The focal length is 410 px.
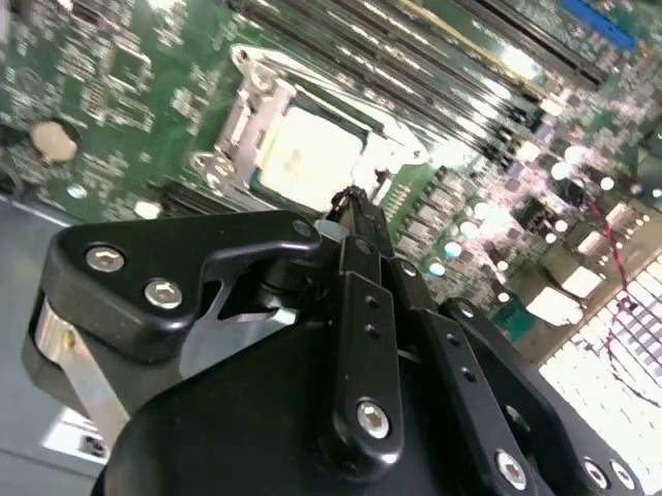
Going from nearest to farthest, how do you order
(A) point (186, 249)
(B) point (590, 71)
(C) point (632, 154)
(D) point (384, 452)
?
(D) point (384, 452) < (A) point (186, 249) < (B) point (590, 71) < (C) point (632, 154)

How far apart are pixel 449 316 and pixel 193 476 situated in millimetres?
82

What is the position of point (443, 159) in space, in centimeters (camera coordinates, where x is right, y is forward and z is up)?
(5.8, 20.8, 4.3)

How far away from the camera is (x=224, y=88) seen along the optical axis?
0.192m

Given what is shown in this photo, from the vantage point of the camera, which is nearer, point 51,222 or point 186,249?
point 186,249

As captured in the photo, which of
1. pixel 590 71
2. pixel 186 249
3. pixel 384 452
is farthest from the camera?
pixel 590 71

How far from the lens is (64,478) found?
130 millimetres

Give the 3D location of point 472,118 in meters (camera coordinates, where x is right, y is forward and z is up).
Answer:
(0.068, 0.196, 0.061)

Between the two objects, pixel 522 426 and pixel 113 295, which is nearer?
pixel 113 295

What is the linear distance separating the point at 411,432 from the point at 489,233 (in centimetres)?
17.6

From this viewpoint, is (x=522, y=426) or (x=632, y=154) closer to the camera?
(x=522, y=426)

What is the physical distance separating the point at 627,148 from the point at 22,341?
289mm

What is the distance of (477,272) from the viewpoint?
241 millimetres

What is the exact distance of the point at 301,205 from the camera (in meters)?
0.216

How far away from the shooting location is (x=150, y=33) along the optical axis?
0.181 metres

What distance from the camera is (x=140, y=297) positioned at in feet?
0.232

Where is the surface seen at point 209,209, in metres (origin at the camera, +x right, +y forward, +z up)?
(-0.064, 0.219, 0.019)

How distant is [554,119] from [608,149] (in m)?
0.046

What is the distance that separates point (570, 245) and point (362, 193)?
13.1 cm

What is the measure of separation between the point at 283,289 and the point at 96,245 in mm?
50

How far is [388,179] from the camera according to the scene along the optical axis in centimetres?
20.8

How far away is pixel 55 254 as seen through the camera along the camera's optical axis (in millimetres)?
70

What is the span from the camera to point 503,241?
231 millimetres
